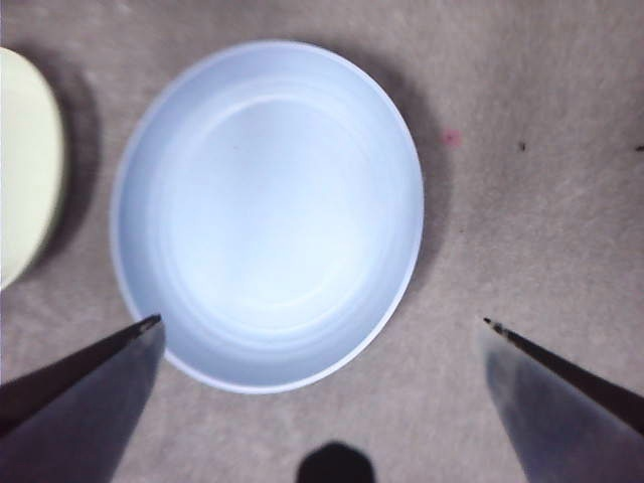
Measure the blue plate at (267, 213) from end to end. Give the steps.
Actual span ≈ 19.9 cm
Endpoints: (267, 41), (267, 393)
Span in pixels = 393 - 41 = 352 px
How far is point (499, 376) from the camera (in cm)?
12.1
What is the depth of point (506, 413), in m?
0.12
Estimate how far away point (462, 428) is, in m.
0.24
